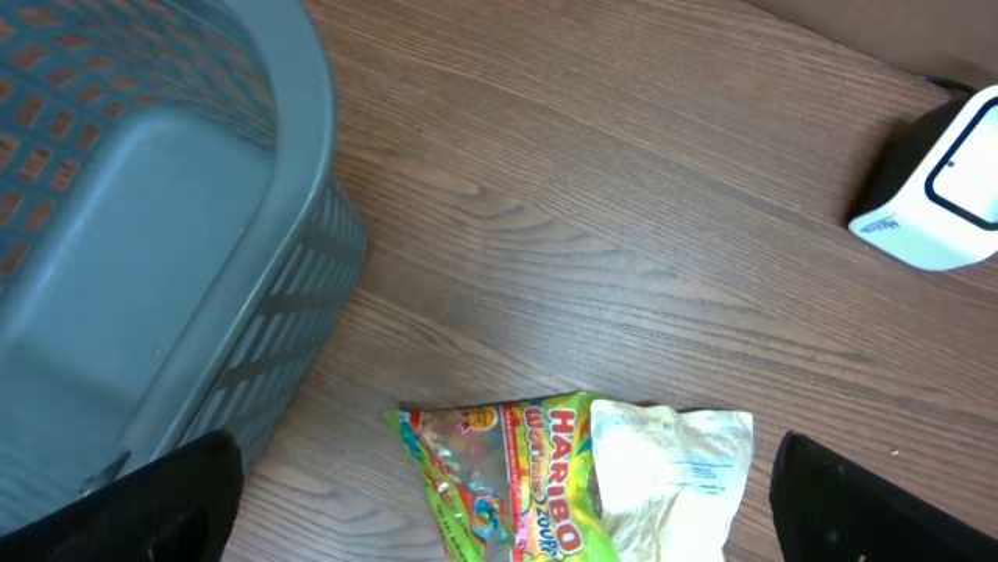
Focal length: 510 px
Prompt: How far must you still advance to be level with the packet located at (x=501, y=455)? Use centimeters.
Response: 22.0 cm

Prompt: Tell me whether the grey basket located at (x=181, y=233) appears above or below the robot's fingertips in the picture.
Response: above

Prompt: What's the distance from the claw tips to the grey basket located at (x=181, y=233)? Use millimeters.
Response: 443 mm

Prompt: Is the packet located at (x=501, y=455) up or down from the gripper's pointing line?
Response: down

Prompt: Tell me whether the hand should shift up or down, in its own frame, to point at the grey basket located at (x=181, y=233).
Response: down

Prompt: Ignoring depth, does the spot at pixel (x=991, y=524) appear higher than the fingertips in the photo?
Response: no

